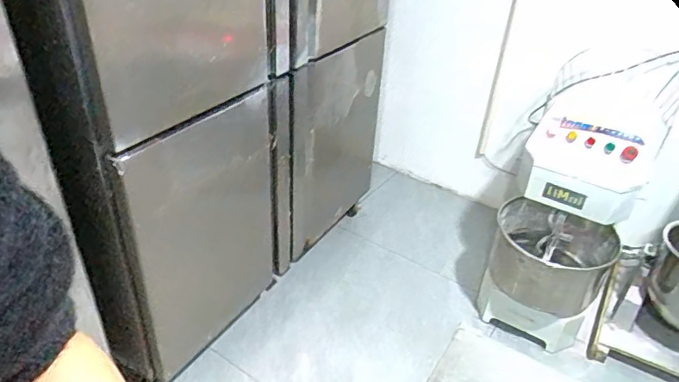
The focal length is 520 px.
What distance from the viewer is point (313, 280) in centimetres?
193.0

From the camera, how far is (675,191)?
1.441 m

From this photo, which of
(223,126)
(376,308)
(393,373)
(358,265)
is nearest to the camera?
(223,126)

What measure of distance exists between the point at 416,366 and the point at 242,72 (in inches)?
45.98

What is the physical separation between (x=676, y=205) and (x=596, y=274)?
0.310 metres

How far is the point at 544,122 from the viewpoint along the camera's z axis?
138.1 centimetres

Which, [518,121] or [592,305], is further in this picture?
[518,121]

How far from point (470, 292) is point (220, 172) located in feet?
3.101

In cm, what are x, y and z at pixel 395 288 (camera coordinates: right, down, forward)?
(20.1, 35.3, 186.9)

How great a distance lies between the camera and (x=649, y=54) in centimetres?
136.4

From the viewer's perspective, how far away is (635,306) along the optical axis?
61.47 inches

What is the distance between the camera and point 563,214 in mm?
1521

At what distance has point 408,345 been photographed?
1.606 metres

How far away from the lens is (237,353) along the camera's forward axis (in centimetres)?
170.6

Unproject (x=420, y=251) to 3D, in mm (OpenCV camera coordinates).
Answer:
(312, 235, 2001)

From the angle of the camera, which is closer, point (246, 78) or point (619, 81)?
point (619, 81)

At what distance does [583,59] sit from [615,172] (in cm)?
33.7

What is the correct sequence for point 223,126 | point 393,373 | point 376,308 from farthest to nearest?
point 376,308, point 393,373, point 223,126

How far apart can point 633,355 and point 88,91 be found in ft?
5.288

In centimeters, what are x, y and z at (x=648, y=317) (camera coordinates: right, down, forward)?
(91.8, 37.5, 153.5)

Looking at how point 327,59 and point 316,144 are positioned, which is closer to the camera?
point 327,59

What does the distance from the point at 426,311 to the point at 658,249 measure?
0.722 m

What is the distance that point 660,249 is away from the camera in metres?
1.516
